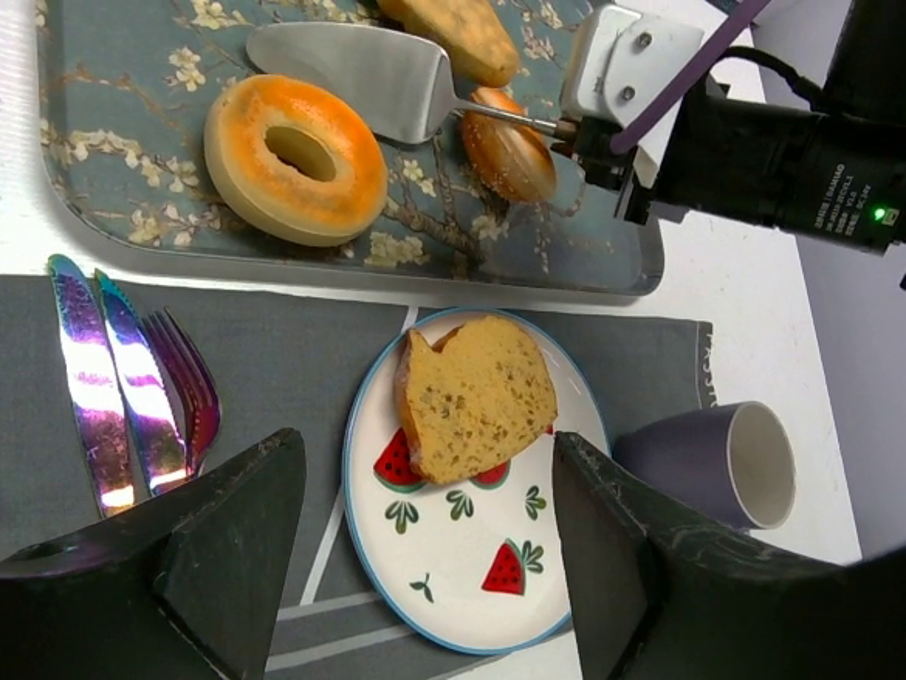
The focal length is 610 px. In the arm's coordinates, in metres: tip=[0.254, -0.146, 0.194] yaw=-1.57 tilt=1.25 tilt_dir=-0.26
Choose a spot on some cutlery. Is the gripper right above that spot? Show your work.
Cutlery: at (392, 75)
Going straight down, the gripper lands at: (214, 493)
Error right in the image ≈ 0.064 m
Error up in the image ≈ 0.242 m
Image right, in the arm's axes = (cos(yaw), sin(yaw)) = (cos(-1.57), sin(-1.57)) = (0.001, -1.000)
Image up, in the arm's axes = (-sin(yaw), cos(yaw)) = (1.000, 0.001)
Move = error right · image right + error up · image up = 0.064 · (0.001, -1.000) + 0.242 · (1.000, 0.001) = (0.242, -0.064) m
New position = tip + move = (0.254, -0.146) + (0.242, -0.064) = (0.496, -0.210) m
Length of the move = √(0.242² + (-0.064)²) = 0.250 m
Lined up (within 0.02 m)? 0.250 ≥ 0.02, so no
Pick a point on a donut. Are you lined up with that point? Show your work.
Donut: at (293, 160)
Going straight down, the gripper lands at: (214, 493)
Error right in the image ≈ 0.015 m
Error up in the image ≈ 0.173 m
Image right, in the arm's axes = (cos(yaw), sin(yaw)) = (cos(-1.57), sin(-1.57)) = (0.001, -1.000)
Image up, in the arm's axes = (-sin(yaw), cos(yaw)) = (1.000, 0.001)
Move = error right · image right + error up · image up = 0.015 · (0.001, -1.000) + 0.173 · (1.000, 0.001) = (0.173, -0.015) m
New position = tip + move = (0.254, -0.146) + (0.173, -0.015) = (0.427, -0.161) m
Length of the move = √(0.173² + (-0.015)²) = 0.174 m
Lined up (within 0.02 m)? 0.174 ≥ 0.02, so no
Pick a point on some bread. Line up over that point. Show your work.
Bread: at (476, 397)
Going straight down, the gripper lands at: (214, 493)
Error right in the image ≈ 0.132 m
Error up in the image ≈ 0.060 m
Image right, in the arm's axes = (cos(yaw), sin(yaw)) = (cos(-1.57), sin(-1.57)) = (0.001, -1.000)
Image up, in the arm's axes = (-sin(yaw), cos(yaw)) = (1.000, 0.001)
Move = error right · image right + error up · image up = 0.132 · (0.001, -1.000) + 0.060 · (1.000, 0.001) = (0.060, -0.132) m
New position = tip + move = (0.254, -0.146) + (0.060, -0.132) = (0.314, -0.278) m
Length of the move = √(0.060² + (-0.132)²) = 0.145 m
Lined up before moving (within 0.02 m)? 0.145 ≥ 0.02, so no
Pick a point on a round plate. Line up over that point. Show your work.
Round plate: at (462, 556)
Going straight down, the gripper lands at: (214, 493)
Error right in the image ≈ 0.145 m
Error up in the image ≈ -0.029 m
Image right, in the arm's axes = (cos(yaw), sin(yaw)) = (cos(-1.57), sin(-1.57)) = (0.001, -1.000)
Image up, in the arm's axes = (-sin(yaw), cos(yaw)) = (1.000, 0.001)
Move = error right · image right + error up · image up = 0.145 · (0.001, -1.000) + (-0.029) · (1.000, 0.001) = (-0.029, -0.145) m
New position = tip + move = (0.254, -0.146) + (-0.029, -0.145) = (0.225, -0.291) m
Length of the move = √((-0.029)² + (-0.145)²) = 0.148 m
Lined up before moving (within 0.02 m)? 0.148 ≥ 0.02, so no
